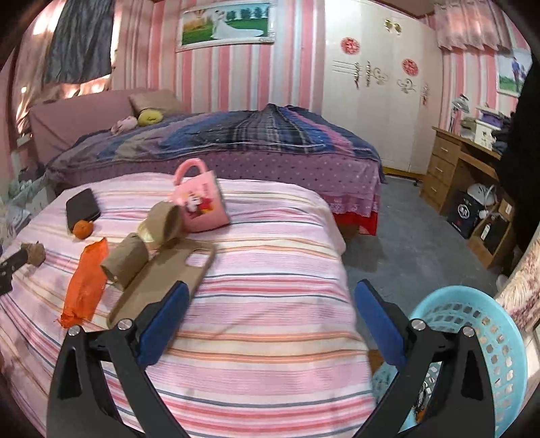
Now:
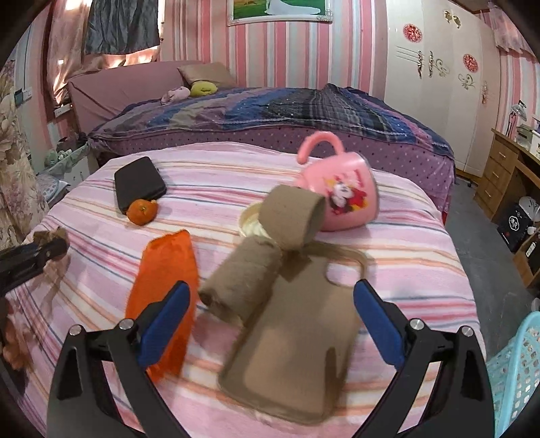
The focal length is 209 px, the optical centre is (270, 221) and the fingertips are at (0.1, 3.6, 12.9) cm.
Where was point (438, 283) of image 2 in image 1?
[280, 263]
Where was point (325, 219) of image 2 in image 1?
[185, 222]
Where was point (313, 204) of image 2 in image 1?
[168, 211]
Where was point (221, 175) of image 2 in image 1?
[137, 199]
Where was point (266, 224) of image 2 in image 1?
[150, 230]
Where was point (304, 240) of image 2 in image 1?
[165, 236]
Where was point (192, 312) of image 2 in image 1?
[104, 286]
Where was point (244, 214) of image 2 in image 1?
[141, 225]
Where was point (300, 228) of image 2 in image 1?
[161, 228]
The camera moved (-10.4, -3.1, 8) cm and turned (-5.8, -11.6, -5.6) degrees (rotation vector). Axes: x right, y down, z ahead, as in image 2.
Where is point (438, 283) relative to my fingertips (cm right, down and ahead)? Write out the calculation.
Match in image 1: (280, 263)
Lens distortion: too large to triangulate
Depth ~ 14.3 cm
Right of the camera ~ 15.9 cm
Down from the camera ~ 5.9 cm
Offset = (right, down, depth) - fingertips = (15.9, 5.9, 14.3) - (0.1, 3.6, 12.9) = (15.8, 2.3, 1.4) cm
Would closing now pinch that exact spot? no
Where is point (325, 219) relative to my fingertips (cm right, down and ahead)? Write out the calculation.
Match in image 1: (185, 222)
Lens distortion: too large to triangulate
Depth ~ 18.7 cm
Right of the camera ~ 5.1 cm
Down from the camera ~ -0.2 cm
Offset = (right, down, depth) - fingertips = (5.1, -0.2, 18.7) - (0.1, 3.6, 12.9) = (5.0, -3.8, 5.8) cm
Would closing now pinch that exact spot? no
